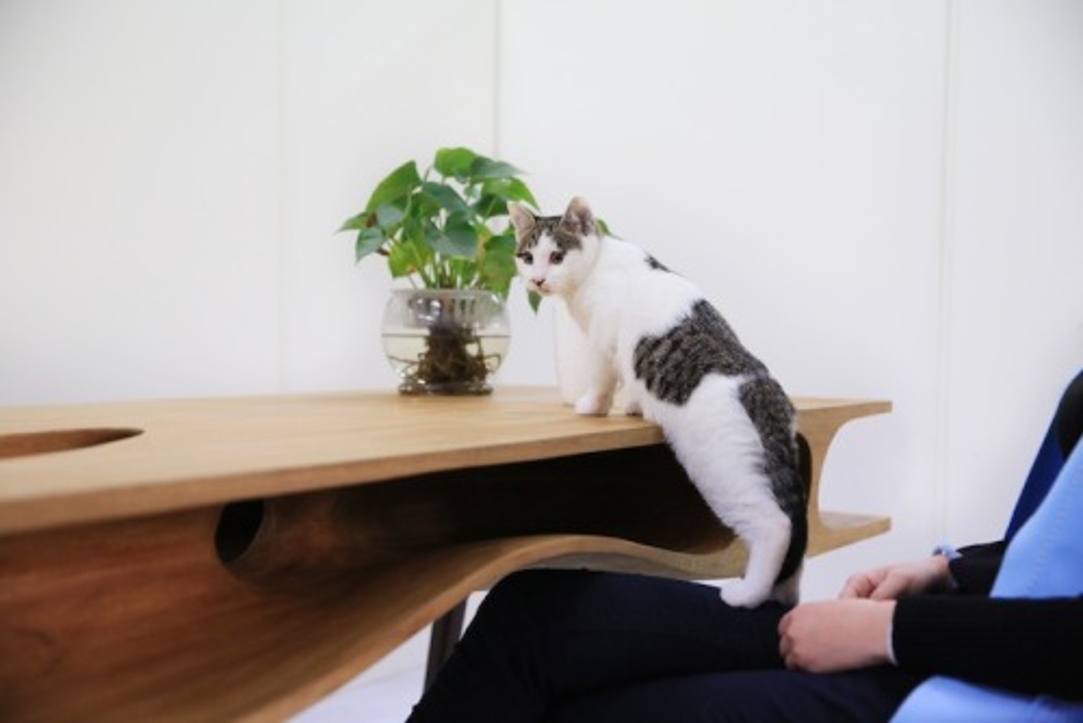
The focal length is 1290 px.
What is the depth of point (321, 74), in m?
2.092
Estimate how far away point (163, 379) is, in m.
1.862
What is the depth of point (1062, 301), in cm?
187.6
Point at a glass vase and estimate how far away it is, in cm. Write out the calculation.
Position in the image: (445, 338)
Opposite edges: (384, 336), (510, 343)
Apparent size = √((510 − 384)² + (343 − 336)²) = 126 px
Real size ≈ 16.2 cm
Depth = focal length × real size ÷ apparent size = 1290 × 16.2 ÷ 126 = 165.9 cm
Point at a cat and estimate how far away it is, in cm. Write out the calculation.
Position in the image: (679, 388)
Opposite edges: (523, 206), (800, 574)
Apparent size = √((800 − 523)² + (574 − 206)²) = 461 px
Real size ≈ 46.5 cm
Depth = focal length × real size ÷ apparent size = 1290 × 46.5 ÷ 461 = 130.1 cm
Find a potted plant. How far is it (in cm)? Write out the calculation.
Position in the image: (445, 267)
Opposite edges: (445, 148), (445, 392)
Apparent size = 392 − 148 = 244 px
Real size ≈ 31.6 cm
Depth = focal length × real size ÷ apparent size = 1290 × 31.6 ÷ 244 = 167.1 cm
